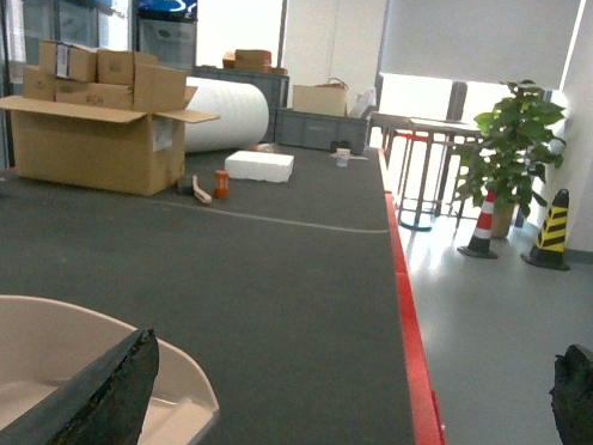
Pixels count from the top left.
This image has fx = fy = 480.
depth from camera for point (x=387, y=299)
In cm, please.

91.8

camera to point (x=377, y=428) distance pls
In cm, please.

55.0

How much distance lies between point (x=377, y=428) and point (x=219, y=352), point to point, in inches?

9.9

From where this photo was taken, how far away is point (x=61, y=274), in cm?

87.8

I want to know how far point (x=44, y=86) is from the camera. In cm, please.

153.9

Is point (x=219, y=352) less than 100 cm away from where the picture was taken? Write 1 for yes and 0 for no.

1

